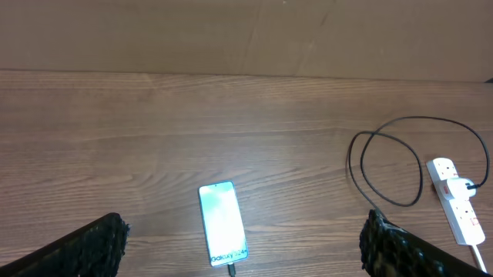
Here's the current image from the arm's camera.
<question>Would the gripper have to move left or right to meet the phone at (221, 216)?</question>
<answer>left</answer>
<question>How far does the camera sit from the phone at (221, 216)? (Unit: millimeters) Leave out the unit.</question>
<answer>513</answer>
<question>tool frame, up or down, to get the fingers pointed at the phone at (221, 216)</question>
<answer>down</answer>
